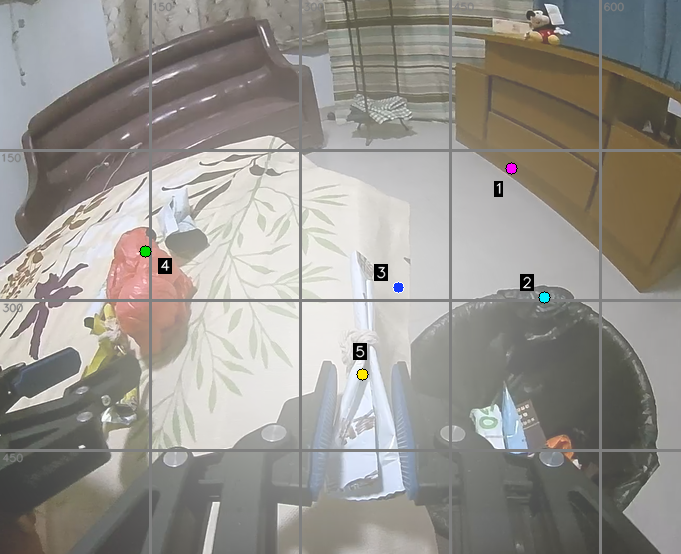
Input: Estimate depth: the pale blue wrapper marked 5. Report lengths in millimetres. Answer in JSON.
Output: {"estimate_mm": 113}
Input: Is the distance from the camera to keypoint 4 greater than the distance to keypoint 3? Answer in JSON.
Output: {"estimate": false}
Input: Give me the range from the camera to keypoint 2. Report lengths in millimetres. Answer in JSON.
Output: {"estimate_mm": 276}
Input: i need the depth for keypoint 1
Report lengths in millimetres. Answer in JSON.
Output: {"estimate_mm": 1335}
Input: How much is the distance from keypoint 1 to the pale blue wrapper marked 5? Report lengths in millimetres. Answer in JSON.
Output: {"estimate_mm": 1565}
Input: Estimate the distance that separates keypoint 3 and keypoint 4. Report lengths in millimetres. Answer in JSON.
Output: {"estimate_mm": 170}
